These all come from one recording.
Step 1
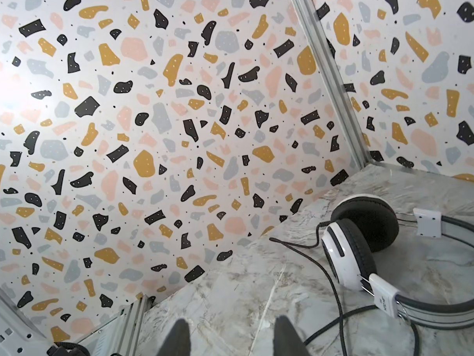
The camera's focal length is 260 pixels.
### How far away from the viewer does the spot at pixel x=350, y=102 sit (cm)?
72.0

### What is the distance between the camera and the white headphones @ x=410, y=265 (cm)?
39.9

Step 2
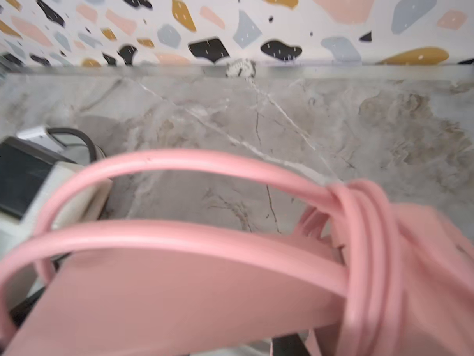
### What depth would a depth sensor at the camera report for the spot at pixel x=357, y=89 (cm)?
26.1

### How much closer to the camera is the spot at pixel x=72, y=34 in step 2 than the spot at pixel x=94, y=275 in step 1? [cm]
29.1

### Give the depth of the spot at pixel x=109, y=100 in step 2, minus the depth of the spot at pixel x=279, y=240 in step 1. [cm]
-24.5

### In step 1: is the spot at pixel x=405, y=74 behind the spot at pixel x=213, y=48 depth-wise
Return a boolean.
false

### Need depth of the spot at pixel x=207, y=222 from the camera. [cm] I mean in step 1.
74.2

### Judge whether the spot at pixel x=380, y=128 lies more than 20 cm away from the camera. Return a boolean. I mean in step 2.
true

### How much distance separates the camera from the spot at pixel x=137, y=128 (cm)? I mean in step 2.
34.5

